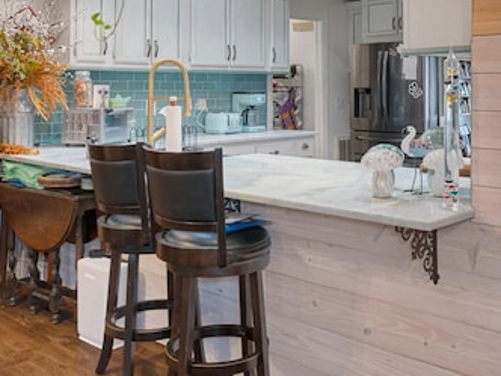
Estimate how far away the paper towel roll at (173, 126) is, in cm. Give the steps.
Opposite edges: (173, 101), (174, 152)
True size ≈ 22.7 cm
Size in pixels = √((174 - 173)² + (152 - 101)²) = 51 px
Focal length ≈ 630 px
Distance = focal length × true size / size in pixels = 630 × 22.7 / 51 = 280.4 cm
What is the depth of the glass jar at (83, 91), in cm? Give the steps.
Opposite edges: (82, 70), (82, 107)
True size ≈ 25.5 cm
Size in pixels = 107 - 70 = 37 px
Distance = focal length × true size / size in pixels = 630 × 25.5 / 37 = 434.2 cm
